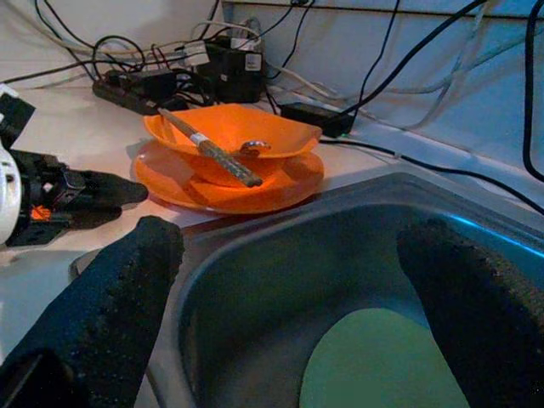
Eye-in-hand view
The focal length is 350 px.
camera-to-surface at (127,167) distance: 0.42 m
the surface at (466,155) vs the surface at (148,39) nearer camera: the surface at (466,155)
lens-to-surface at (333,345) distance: 0.38 m
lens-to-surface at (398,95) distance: 0.51 m
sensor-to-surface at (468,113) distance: 0.43 m
